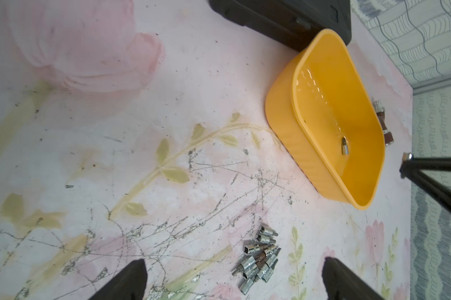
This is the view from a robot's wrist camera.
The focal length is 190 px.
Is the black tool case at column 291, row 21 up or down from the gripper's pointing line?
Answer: up
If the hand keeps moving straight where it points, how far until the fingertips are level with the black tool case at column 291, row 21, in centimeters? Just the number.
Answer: 23.7
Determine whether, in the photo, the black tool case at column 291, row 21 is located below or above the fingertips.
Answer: Above
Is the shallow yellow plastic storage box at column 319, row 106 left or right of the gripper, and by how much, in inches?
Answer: right by 6.1
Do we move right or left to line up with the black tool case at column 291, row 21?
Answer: right
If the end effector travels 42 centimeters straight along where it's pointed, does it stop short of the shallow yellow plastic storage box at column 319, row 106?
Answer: No
